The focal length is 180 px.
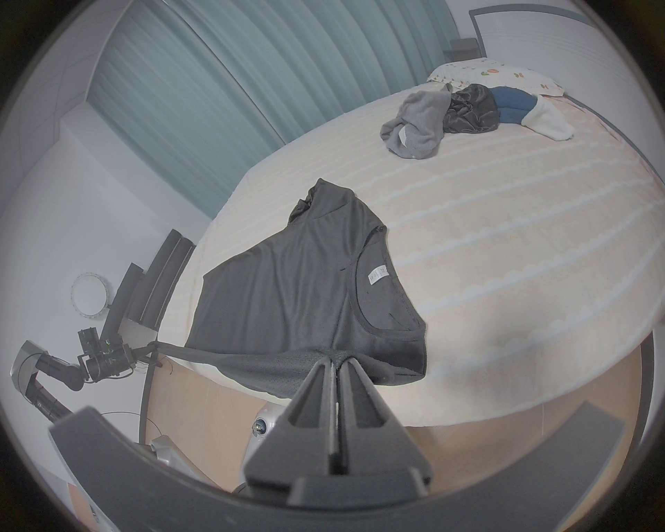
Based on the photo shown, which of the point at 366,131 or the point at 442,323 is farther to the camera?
the point at 366,131

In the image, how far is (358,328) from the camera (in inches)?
8.96

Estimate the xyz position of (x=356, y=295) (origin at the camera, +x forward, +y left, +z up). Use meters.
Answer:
(0.255, -0.036, -0.043)

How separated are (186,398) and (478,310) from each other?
5.756 feet

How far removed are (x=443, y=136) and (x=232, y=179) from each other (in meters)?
2.129

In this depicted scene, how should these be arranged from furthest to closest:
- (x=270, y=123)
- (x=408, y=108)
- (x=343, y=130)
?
(x=270, y=123) > (x=343, y=130) > (x=408, y=108)

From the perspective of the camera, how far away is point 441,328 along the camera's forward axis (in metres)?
0.184

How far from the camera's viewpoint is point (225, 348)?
0.329 m

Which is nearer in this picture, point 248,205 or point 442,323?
point 442,323

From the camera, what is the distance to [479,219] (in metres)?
0.221

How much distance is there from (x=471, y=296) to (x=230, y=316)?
1.503 ft

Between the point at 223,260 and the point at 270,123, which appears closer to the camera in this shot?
the point at 223,260

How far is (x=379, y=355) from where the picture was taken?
0.647ft

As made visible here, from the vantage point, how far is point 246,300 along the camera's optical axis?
38.0cm

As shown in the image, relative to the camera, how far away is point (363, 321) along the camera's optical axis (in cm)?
23.0

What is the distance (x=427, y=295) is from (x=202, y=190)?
268.1cm

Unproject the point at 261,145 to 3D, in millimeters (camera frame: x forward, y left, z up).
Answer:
(1439, 660, 1136)

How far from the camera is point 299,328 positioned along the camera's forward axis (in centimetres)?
27.4

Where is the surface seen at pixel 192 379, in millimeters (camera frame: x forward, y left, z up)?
(995, 1050, -857)

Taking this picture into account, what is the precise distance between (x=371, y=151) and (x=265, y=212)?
40.3cm

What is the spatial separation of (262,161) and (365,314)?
148.9 centimetres

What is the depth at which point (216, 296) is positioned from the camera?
46.0cm

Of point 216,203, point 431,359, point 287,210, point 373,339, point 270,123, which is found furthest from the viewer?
point 216,203
